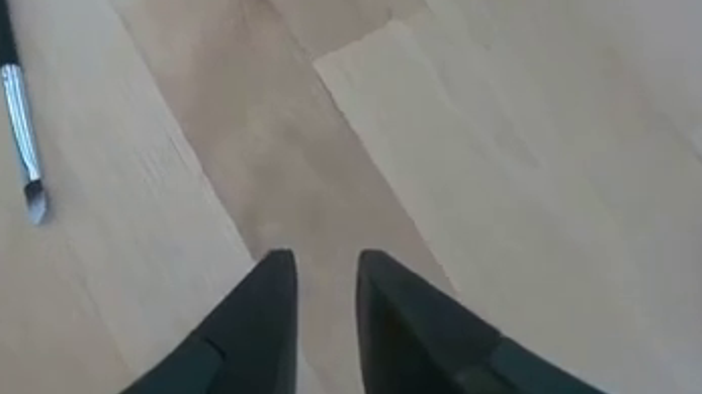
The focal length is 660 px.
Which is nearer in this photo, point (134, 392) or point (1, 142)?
point (134, 392)

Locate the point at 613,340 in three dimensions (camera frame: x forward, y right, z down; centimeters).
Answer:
(20.2, 7.6, 4.2)

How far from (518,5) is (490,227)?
0.08m

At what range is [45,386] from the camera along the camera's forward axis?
17.4 centimetres

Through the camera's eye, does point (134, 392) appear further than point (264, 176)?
No

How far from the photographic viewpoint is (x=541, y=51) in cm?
23.0

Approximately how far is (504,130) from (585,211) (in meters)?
0.04

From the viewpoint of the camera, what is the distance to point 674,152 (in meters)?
0.23

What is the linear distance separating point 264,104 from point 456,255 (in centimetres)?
7.6

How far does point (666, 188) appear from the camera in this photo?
0.22 metres

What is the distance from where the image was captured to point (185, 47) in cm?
21.1

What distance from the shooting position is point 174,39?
212 mm

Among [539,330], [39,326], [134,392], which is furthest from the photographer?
[539,330]

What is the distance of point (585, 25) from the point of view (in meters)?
0.23

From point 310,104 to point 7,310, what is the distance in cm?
11.1

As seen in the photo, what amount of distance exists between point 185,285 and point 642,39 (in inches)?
6.87

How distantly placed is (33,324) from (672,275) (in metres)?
0.19

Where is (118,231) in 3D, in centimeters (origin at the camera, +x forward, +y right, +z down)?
(19.0, -7.0, 1.0)

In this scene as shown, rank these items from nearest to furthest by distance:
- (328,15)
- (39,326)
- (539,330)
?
1. (39,326)
2. (539,330)
3. (328,15)

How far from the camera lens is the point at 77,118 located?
0.652 ft

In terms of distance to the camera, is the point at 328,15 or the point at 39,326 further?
the point at 328,15

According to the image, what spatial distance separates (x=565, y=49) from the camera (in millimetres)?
231

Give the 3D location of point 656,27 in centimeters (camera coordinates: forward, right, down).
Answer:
(23.9, 10.4, -5.9)
